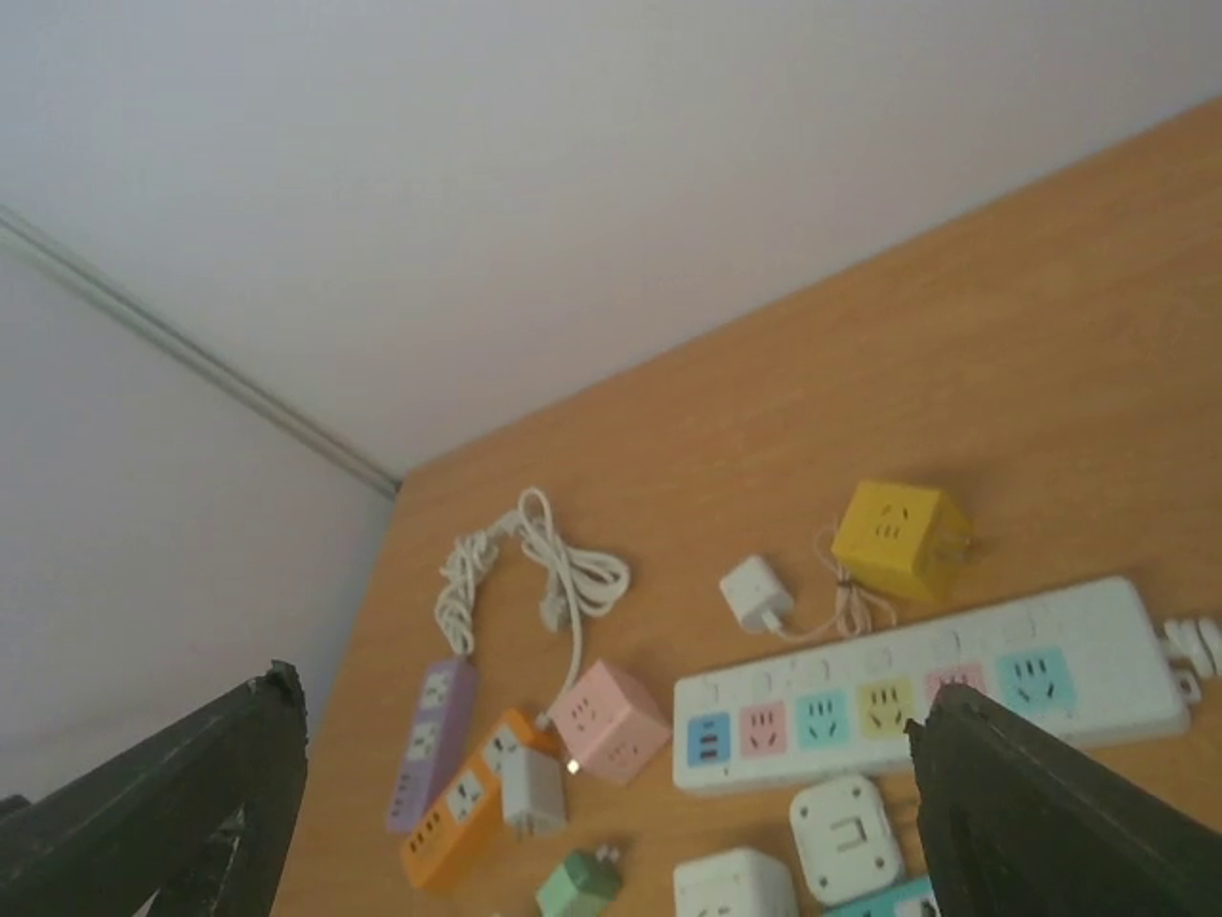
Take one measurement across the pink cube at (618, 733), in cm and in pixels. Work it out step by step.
Physical size ≈ 7.6 cm
Edge pixels: (573, 688), (646, 761)
Apparent size = sqrt((646 - 573)^2 + (761 - 688)^2) = 103 px
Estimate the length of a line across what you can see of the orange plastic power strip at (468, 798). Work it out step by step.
Physical size ≈ 5.8 cm
Edge pixels: (448, 783), (501, 824)
Apparent size = sqrt((501 - 448)^2 + (824 - 783)^2) = 67 px
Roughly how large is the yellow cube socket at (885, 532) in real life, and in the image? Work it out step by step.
Physical size ≈ 8.0 cm
Edge pixels: (844, 519), (962, 558)
Apparent size = sqrt((962 - 844)^2 + (558 - 519)^2) = 124 px
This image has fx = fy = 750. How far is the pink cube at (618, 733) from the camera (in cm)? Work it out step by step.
Depth = focal length * physical size / apparent size = 750 * 7.6 / 103 = 55.3 cm
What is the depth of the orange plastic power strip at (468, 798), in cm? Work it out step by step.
Depth = focal length * physical size / apparent size = 750 * 5.8 / 67 = 64.9 cm
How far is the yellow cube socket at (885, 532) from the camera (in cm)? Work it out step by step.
Depth = focal length * physical size / apparent size = 750 * 8.0 / 124 = 48.4 cm
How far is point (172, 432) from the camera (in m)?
0.914
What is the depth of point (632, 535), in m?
0.721
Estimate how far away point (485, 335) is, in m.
0.884
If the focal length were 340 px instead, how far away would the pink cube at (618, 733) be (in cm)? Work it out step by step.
Depth = focal length * physical size / apparent size = 340 * 7.6 / 103 = 25.1 cm
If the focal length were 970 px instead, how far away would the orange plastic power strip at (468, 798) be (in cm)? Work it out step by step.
Depth = focal length * physical size / apparent size = 970 * 5.8 / 67 = 84.0 cm
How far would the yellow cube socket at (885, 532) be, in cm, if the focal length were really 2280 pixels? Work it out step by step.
Depth = focal length * physical size / apparent size = 2280 * 8.0 / 124 = 147.1 cm
